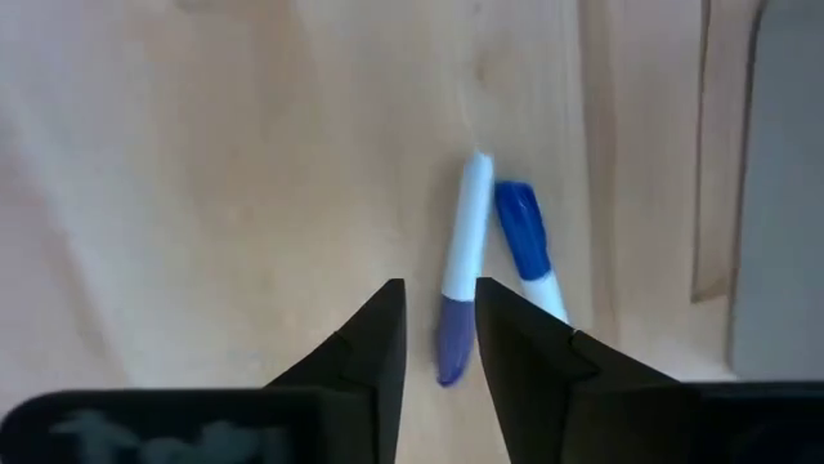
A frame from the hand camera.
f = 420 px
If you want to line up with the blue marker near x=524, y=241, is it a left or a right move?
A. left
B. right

B. right

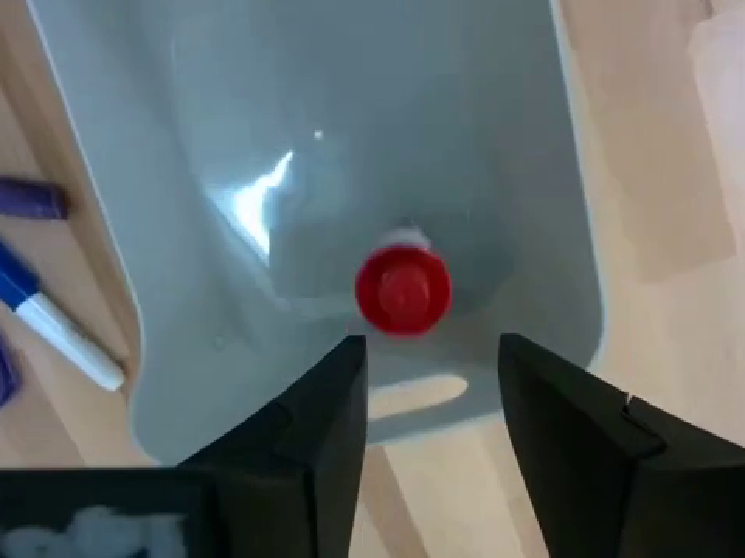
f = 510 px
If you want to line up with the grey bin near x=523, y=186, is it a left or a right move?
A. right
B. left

A. right

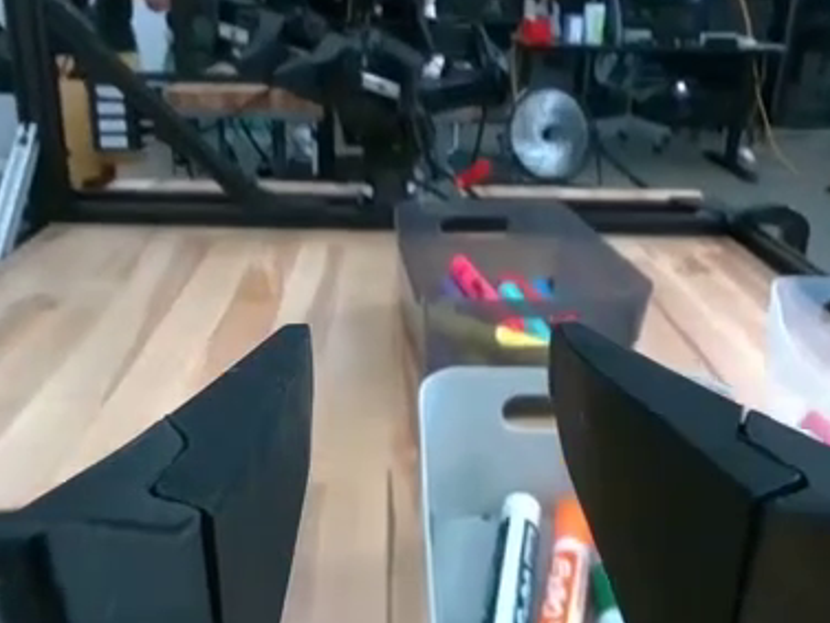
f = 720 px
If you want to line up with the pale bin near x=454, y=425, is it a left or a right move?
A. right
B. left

A. right

